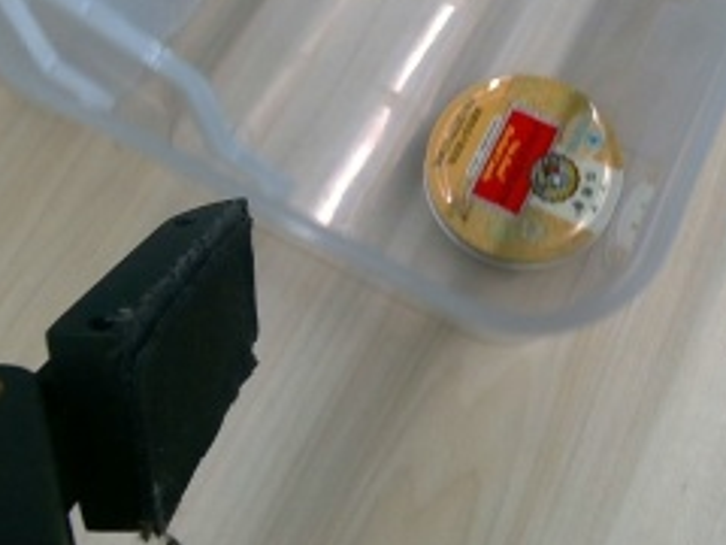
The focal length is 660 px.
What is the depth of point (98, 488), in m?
0.067
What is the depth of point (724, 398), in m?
0.232
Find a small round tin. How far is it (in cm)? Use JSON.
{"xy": [524, 168], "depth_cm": 23.2}
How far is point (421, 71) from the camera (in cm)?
27.5
